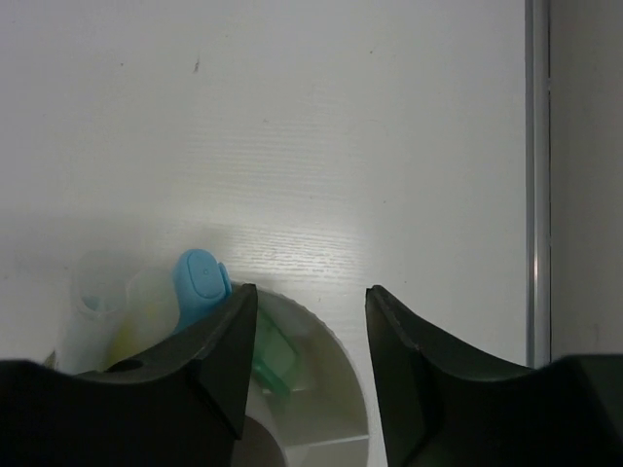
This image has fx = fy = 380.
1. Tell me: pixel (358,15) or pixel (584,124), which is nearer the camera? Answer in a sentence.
From the camera's viewpoint, the closer of pixel (358,15) and pixel (584,124) is pixel (358,15).
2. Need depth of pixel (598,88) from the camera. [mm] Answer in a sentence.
From the lens, pixel (598,88) is about 339 millimeters away.
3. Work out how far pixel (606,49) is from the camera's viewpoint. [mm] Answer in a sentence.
Along the camera's viewing axis, pixel (606,49) is 334 millimeters out.
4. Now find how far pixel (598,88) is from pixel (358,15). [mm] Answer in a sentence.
As the crow flies, pixel (358,15) to pixel (598,88) is 228 millimeters.
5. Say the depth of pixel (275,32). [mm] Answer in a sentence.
The estimated depth of pixel (275,32) from the camera is 271 millimeters.
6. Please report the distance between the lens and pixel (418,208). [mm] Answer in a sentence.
Relative to the camera, pixel (418,208) sits at a depth of 294 millimeters.
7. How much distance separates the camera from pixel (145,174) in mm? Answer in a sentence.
From where the picture was taken, pixel (145,174) is about 241 millimeters away.
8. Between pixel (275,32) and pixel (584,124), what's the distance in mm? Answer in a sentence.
A string stretched from pixel (275,32) to pixel (584,124) would measure 290 millimeters.
